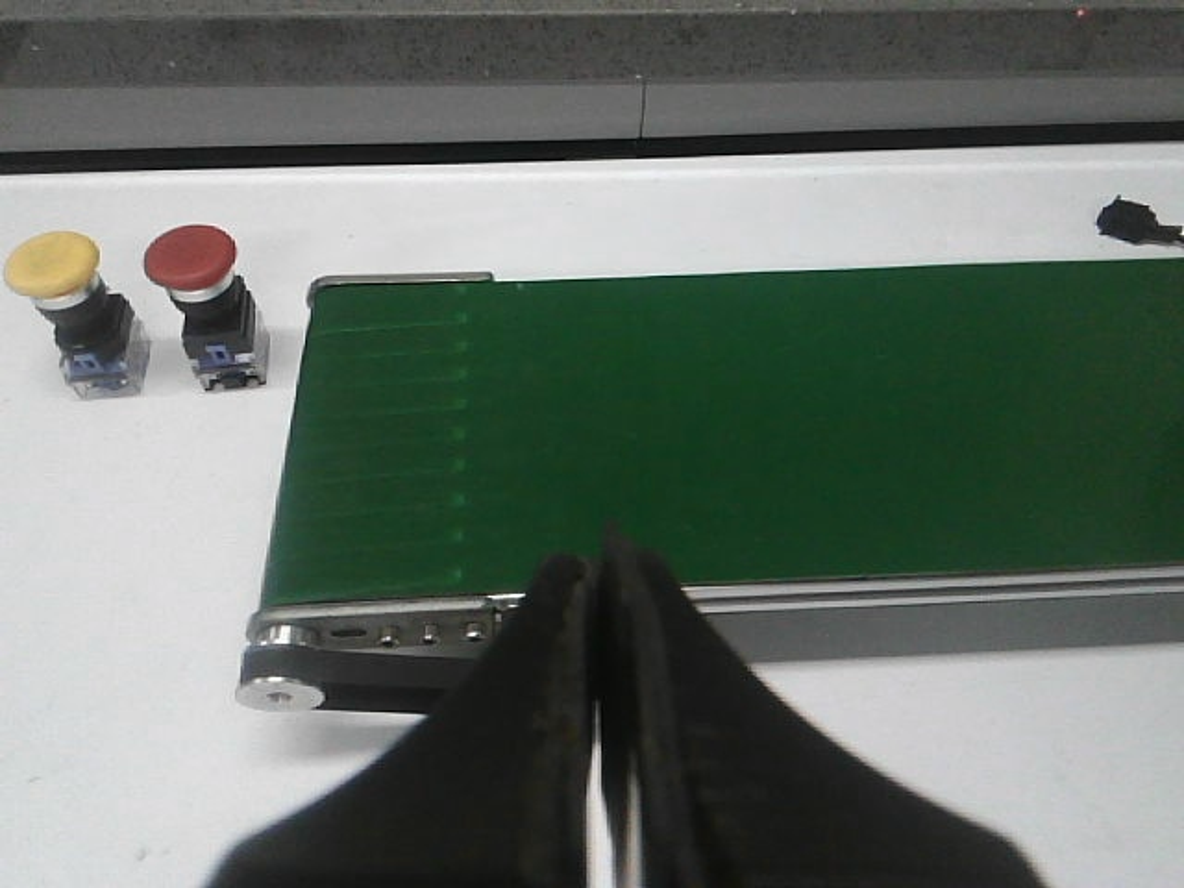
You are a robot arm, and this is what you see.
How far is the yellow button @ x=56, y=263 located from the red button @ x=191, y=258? ~56 mm
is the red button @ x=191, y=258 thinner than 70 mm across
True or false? true
